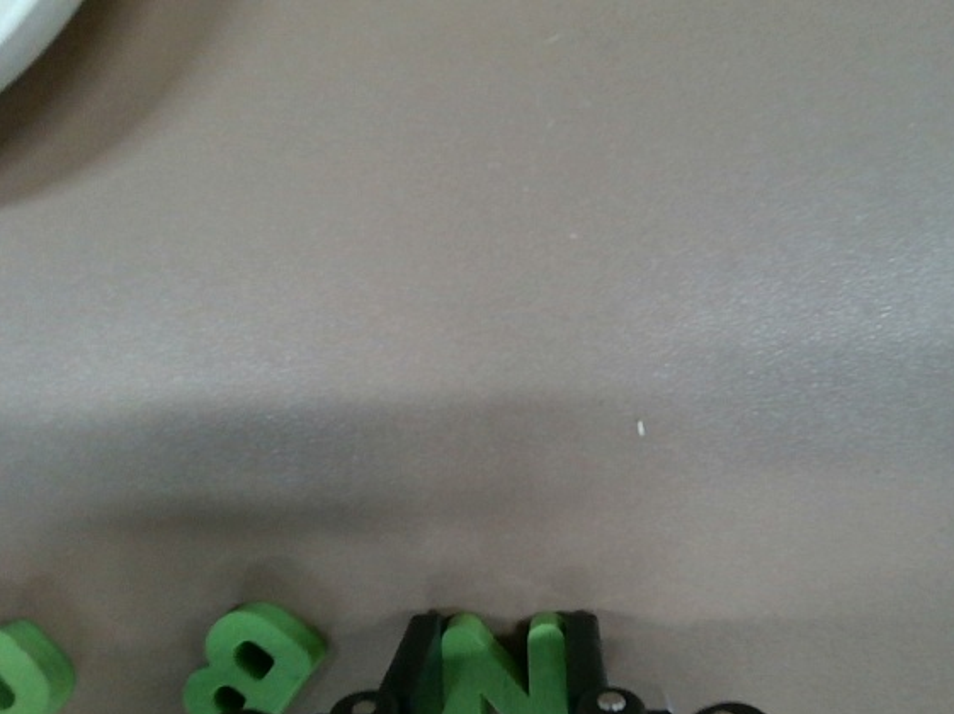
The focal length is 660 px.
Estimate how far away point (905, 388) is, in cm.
15.2
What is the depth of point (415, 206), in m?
0.16
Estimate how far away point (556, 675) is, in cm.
14.9
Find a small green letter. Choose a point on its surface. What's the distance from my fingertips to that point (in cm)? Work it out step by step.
Where the fingertips would meet: at (503, 650), depth ≈ 16.4 cm
Small green letter: at (264, 653), depth ≈ 16.0 cm
Forward = object depth - fingertip depth = 16.0 - 16.4 = -0.4 cm
Right of the fingertips ≈ -5.8 cm
Down from the fingertips ≈ 0.0 cm
Distance = √(forward² + right² + down²) = √((-0.4)² + (-5.8)² + 0.0²) = 5.8 cm
